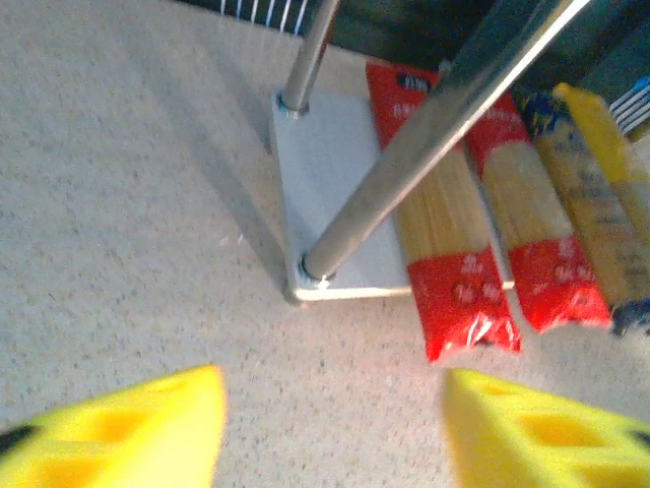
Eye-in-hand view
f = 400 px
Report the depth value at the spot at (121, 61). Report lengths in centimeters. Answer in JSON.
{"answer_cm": 39.6}
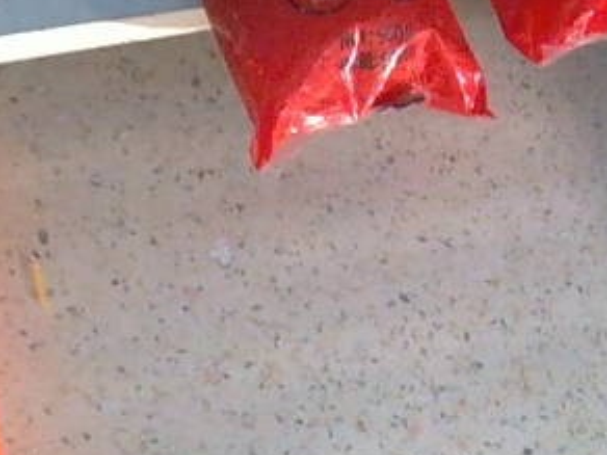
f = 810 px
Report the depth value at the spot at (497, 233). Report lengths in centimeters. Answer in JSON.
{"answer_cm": 34.1}
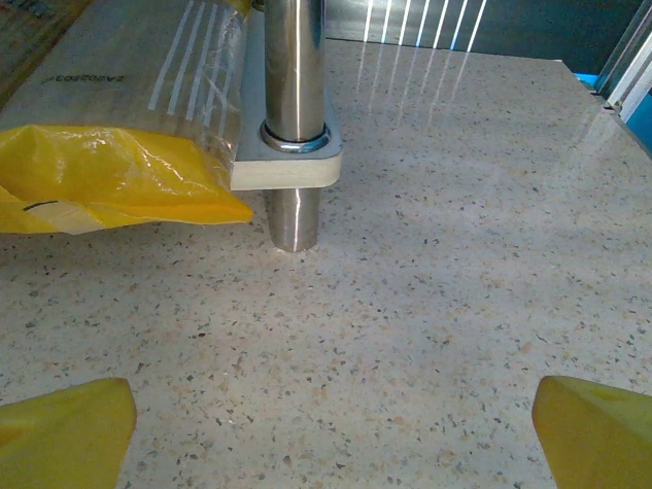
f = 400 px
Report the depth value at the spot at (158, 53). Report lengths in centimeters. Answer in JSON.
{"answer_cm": 15.2}
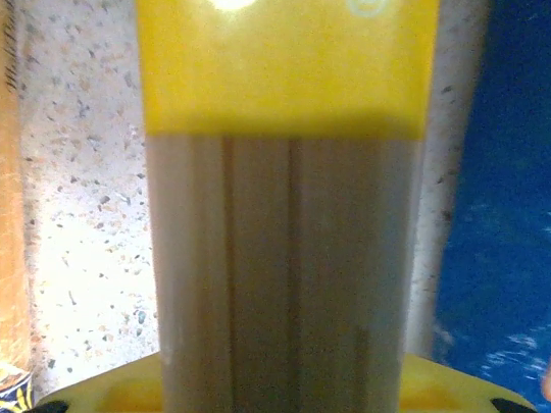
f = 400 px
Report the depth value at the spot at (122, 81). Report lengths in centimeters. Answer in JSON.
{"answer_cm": 13.1}
